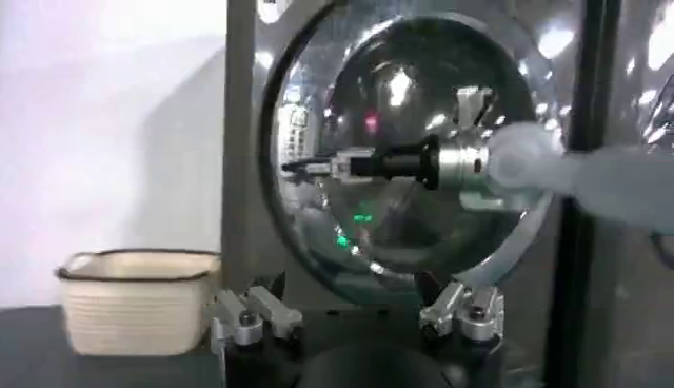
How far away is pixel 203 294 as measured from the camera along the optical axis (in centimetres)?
81.0

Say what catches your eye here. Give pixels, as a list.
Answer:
- door (421,95)
